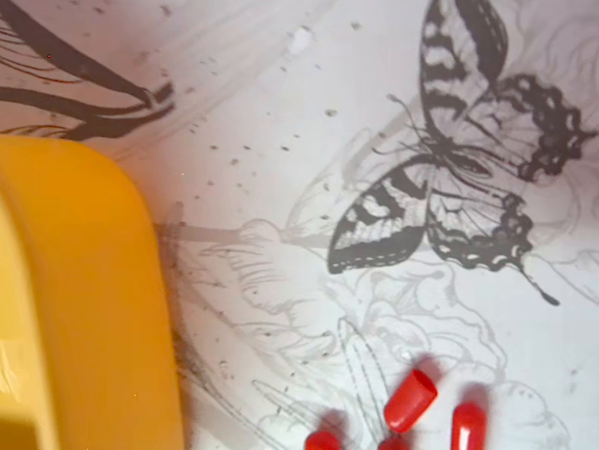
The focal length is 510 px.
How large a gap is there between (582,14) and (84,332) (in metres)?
0.153

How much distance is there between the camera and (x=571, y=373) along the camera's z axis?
0.140 metres

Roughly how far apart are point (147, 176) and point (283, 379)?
85 mm

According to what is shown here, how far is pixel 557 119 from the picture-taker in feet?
0.432

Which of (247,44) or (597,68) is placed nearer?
(597,68)

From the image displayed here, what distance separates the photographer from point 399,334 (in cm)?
15.9

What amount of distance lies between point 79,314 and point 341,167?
0.084 meters

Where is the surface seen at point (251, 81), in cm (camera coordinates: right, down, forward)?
(-1.6, -4.4, 16.9)

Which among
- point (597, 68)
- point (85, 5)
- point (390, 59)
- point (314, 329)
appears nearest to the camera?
point (597, 68)

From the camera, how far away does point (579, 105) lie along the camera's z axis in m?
0.129

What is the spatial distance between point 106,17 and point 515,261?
162 millimetres

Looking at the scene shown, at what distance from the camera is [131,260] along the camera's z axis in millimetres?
172

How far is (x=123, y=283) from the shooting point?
6.51 inches

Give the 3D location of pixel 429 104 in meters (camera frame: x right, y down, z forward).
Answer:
(0.037, -0.032, 0.145)

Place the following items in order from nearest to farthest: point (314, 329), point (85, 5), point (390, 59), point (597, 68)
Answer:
point (597, 68), point (390, 59), point (314, 329), point (85, 5)

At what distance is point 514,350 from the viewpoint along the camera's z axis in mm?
145

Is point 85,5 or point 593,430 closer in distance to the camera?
point 593,430

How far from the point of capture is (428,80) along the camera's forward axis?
0.474 feet

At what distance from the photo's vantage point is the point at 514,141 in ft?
0.450

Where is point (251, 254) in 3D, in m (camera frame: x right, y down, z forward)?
(-0.016, 0.009, 0.178)

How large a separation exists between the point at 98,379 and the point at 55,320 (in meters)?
0.023

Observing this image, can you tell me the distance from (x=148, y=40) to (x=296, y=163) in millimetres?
70
